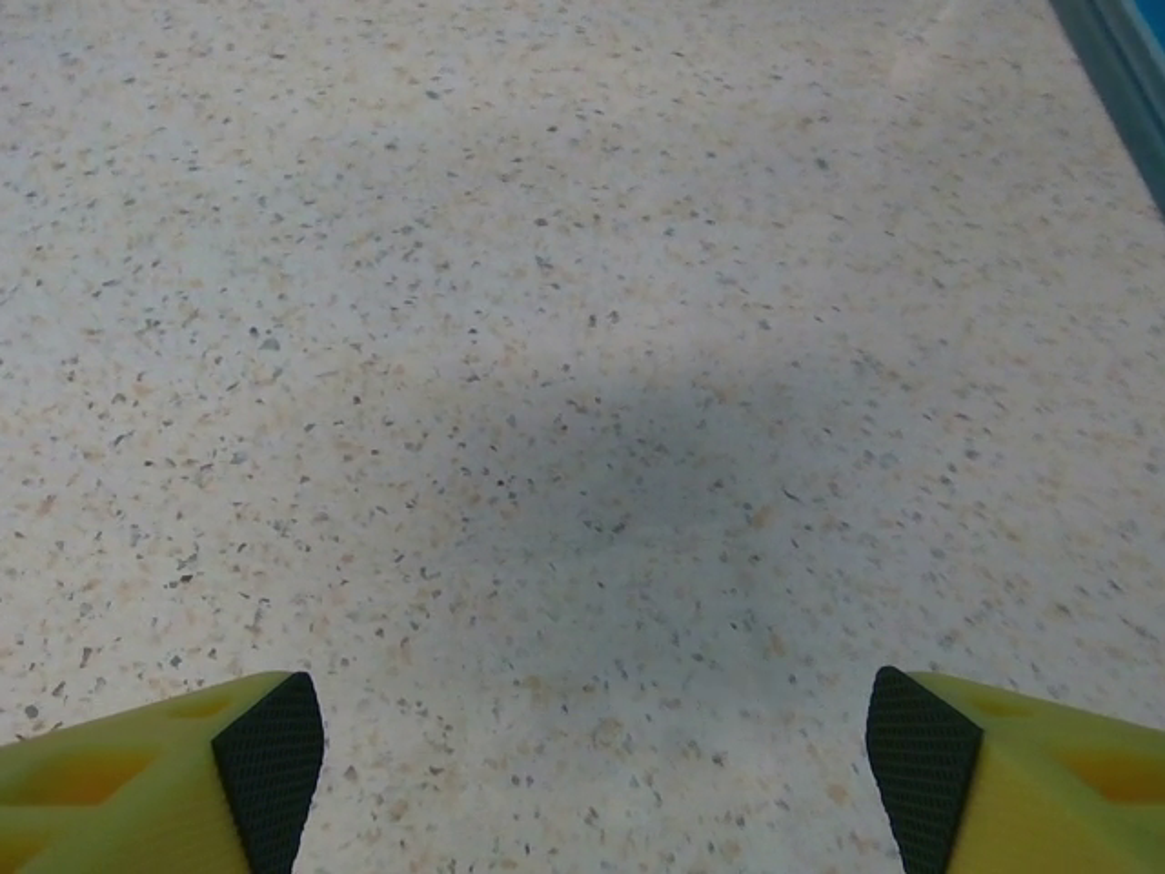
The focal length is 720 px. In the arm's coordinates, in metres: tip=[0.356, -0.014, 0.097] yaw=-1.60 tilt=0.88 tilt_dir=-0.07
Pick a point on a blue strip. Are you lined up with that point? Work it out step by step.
Blue strip: at (1120, 55)
Going straight down, the gripper lands at: (575, 734)
Error right in the image: about 0.208 m
Error up in the image: about 0.241 m
Image right, in the arm's axes = (cos(yaw), sin(yaw)) = (cos(-1.60), sin(-1.60)) = (-0.029, -1.000)
Image up, in the arm's axes = (-sin(yaw), cos(yaw)) = (1.000, -0.029)
Move = error right * image right + error up * image up = 0.208 * (-0.029, -1.000) + 0.241 * (1.000, -0.029) = (0.235, -0.215) m
New position = tip + move = (0.356, -0.014) + (0.235, -0.215) = (0.591, -0.229) m
Distance to move = sqrt(0.235^2 + (-0.215)^2) = 0.319 m
Lined up (within 0.02 m)? 0.319 >= 0.02, so no
